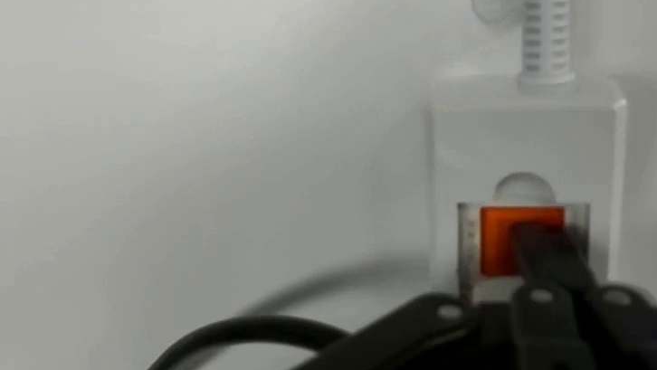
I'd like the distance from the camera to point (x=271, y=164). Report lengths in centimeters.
22.2 cm
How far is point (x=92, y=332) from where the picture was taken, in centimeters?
26.2 cm
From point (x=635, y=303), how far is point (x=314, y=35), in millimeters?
126 mm
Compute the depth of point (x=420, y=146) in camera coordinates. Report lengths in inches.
8.1 in
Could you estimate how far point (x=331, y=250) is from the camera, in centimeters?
22.6 cm
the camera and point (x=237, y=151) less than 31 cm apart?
yes
